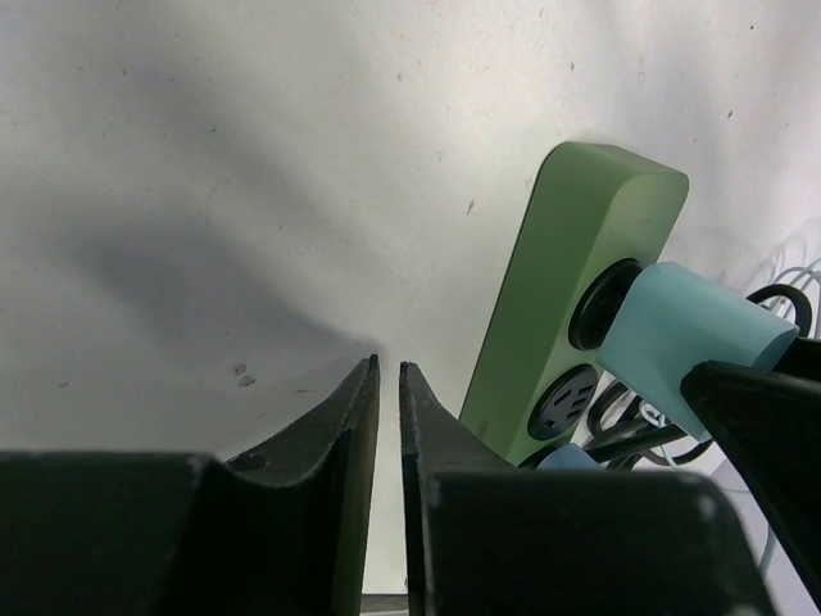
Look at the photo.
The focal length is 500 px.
Query: If the gripper were to line up with the green power strip at [606, 204], would it shift left or right?
Result: Right.
Query: From the camera, how far is the green power strip at [606, 204]? Use inches.
Result: Approx. 5.8 inches.
